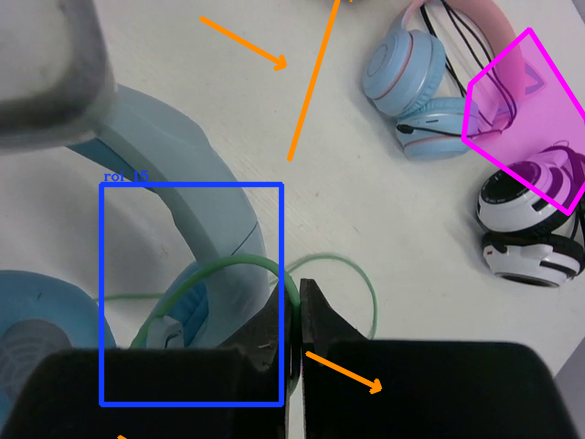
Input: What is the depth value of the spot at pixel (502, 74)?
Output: 42.2 centimeters
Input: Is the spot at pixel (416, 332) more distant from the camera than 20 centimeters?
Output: Yes
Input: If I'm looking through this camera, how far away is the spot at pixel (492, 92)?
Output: 43.8 centimeters
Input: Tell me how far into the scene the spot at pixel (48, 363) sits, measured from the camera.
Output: 3.4 centimeters
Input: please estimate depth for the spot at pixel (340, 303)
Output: 41.2 centimeters
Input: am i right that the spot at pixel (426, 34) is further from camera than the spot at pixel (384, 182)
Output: No
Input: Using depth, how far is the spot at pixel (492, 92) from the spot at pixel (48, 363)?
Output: 51.2 centimeters
